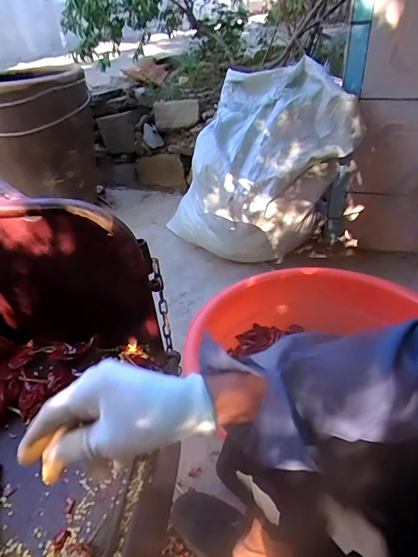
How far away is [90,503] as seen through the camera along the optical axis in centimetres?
37.9

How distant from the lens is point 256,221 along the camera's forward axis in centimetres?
121.8

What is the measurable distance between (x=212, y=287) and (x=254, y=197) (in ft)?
1.20

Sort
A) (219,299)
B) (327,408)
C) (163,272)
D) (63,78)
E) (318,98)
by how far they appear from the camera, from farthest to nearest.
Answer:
(63,78) → (163,272) → (318,98) → (219,299) → (327,408)

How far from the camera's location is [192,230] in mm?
1480

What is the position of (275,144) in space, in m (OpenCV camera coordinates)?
(0.196, -0.396, 1.170)

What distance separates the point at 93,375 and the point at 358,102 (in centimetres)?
109.9

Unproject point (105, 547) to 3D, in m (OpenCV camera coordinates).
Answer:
(-0.091, 0.236, 0.348)

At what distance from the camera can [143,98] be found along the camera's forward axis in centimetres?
194.0

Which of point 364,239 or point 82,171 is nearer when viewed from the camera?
point 364,239

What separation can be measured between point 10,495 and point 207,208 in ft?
3.49

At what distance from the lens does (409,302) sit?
95.5cm

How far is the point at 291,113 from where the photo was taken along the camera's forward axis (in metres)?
1.16

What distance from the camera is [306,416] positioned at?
1.056ft

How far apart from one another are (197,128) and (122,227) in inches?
63.24

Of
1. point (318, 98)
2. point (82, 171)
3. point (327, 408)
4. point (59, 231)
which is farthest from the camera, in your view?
point (82, 171)

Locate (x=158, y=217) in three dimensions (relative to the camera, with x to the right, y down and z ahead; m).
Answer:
(-0.228, -0.276, 1.809)

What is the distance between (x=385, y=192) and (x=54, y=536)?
52.63 inches

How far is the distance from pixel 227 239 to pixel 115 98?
104.7 centimetres

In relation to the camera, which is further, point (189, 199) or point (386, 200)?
point (189, 199)

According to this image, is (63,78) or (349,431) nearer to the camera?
(349,431)

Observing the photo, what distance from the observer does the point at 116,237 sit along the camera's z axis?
43.2 centimetres

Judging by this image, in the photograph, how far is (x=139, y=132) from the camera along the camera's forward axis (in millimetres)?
1933
